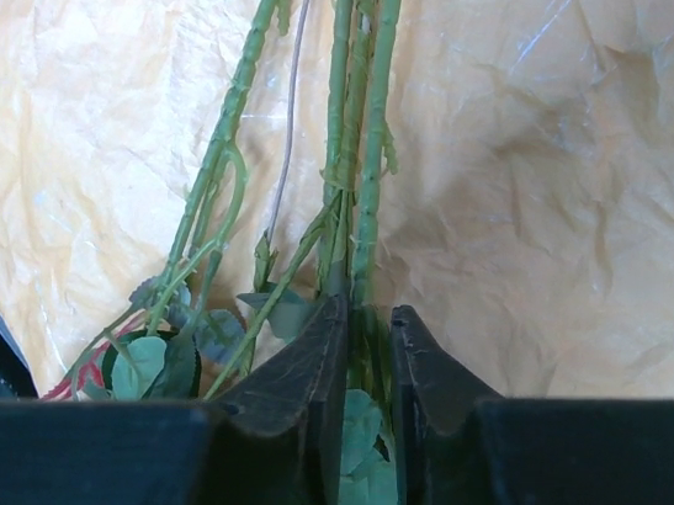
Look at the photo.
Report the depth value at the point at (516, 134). 5.9 in
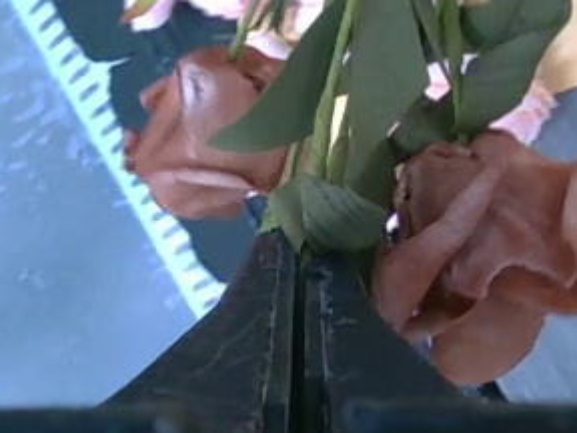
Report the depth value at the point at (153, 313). 19.7 in
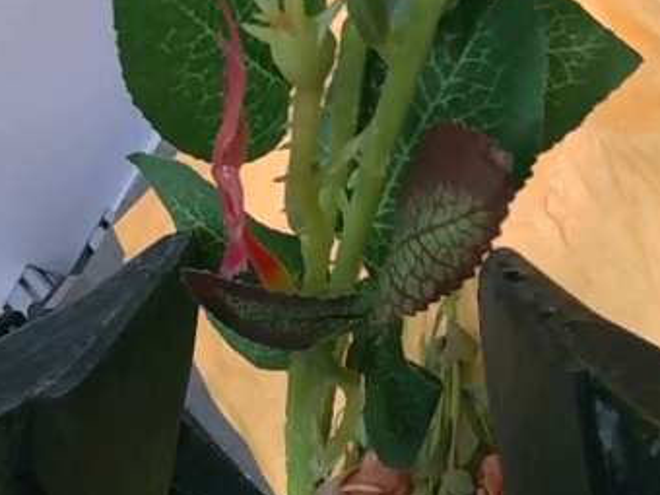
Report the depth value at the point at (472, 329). 20.0 in
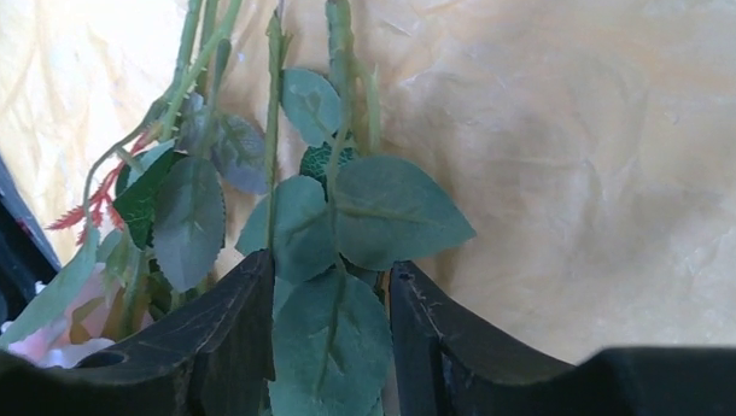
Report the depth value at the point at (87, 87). 7.5 in
